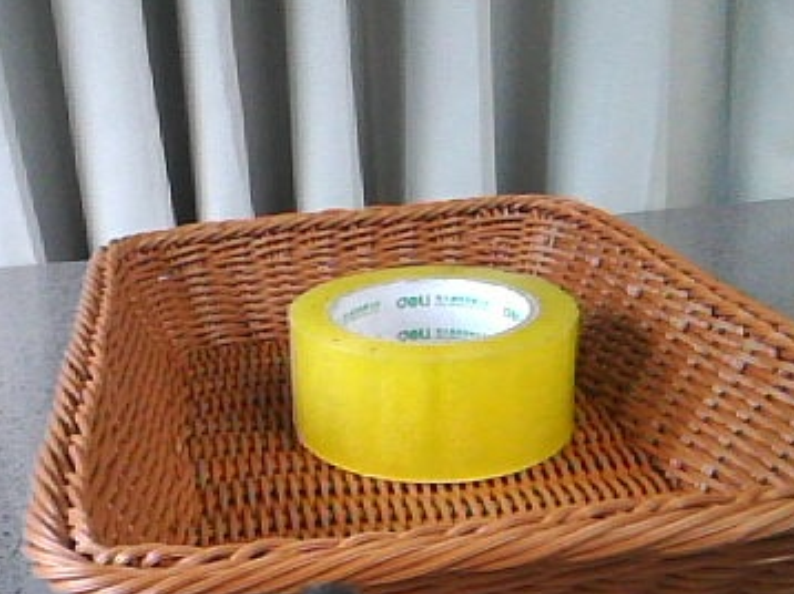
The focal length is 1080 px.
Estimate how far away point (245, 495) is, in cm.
39.0
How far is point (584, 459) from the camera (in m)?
0.398
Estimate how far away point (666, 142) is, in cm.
75.5
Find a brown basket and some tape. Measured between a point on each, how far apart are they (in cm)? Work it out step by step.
Brown basket: at (746, 466), depth ~ 34.8 cm
Tape: at (431, 371), depth ~ 36.9 cm
Difference in the image plane ~ 10.2 cm
Depth difference = 36.9 - 34.8 = 2.1 cm
Distance = sqrt(difference in the image plane**2 + depth difference**2) = sqrt(10.2**2 + 2.1**2) = 10.4 cm
